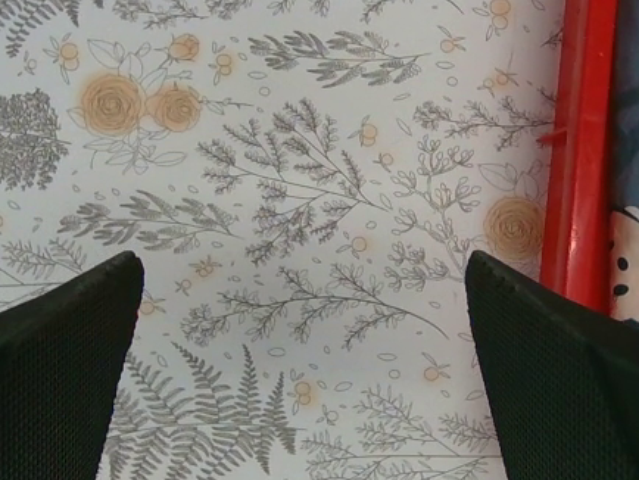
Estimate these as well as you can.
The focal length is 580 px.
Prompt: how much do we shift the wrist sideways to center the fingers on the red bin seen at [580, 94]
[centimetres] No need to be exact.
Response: 14 cm to the right.

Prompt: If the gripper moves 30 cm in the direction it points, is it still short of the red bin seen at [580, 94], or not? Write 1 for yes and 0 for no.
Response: 0

